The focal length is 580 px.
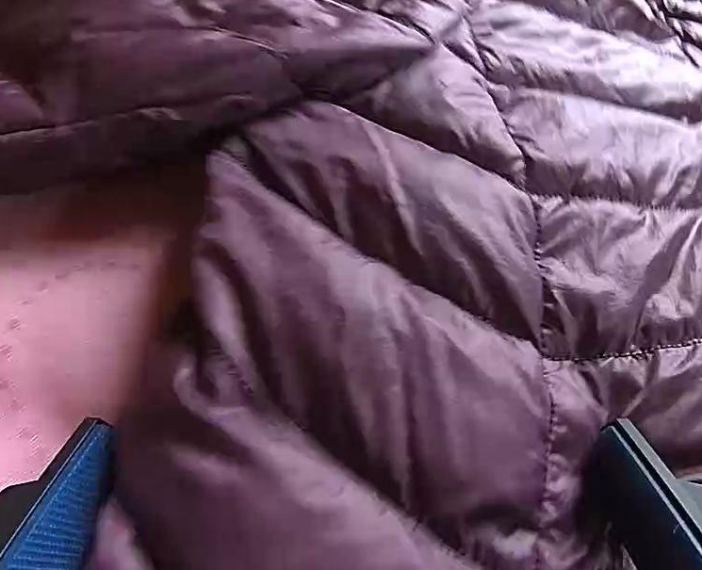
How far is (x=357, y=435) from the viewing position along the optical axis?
91 millimetres

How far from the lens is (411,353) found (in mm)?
99

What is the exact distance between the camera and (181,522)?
0.085 m

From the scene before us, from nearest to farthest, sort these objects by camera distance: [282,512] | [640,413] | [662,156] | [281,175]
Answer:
1. [282,512]
2. [640,413]
3. [281,175]
4. [662,156]

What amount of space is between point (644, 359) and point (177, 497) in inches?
3.67

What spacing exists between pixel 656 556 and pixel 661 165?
0.397 ft

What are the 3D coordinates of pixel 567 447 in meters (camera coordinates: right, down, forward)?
(0.039, 0.030, 0.097)

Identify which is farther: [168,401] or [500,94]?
[500,94]

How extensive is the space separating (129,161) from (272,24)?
54mm

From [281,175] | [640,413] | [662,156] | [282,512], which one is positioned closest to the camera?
[282,512]

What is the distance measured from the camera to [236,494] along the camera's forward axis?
0.085 m

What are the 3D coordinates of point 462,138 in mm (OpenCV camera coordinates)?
(28, -37, 141)

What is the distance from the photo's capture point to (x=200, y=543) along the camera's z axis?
83 millimetres

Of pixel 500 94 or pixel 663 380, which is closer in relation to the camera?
pixel 663 380

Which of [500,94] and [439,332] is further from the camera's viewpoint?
[500,94]

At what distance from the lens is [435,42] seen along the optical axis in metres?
0.165

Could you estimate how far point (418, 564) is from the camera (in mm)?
81

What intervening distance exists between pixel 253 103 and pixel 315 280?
0.184 feet

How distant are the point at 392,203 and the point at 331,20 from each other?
0.222ft

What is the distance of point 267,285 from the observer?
105 millimetres

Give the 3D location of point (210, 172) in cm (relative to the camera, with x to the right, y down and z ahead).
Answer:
(-3.1, -2.5, 12.5)

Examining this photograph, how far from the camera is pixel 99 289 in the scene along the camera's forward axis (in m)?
0.121

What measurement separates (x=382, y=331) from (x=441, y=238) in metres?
0.027
